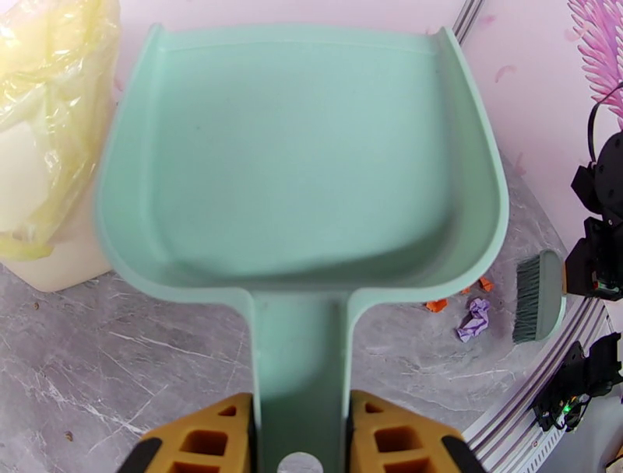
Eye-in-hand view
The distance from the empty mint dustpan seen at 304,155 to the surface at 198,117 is 4.4 cm.
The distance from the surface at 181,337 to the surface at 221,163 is 27.0 cm.
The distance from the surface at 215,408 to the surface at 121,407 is 29.0 cm.
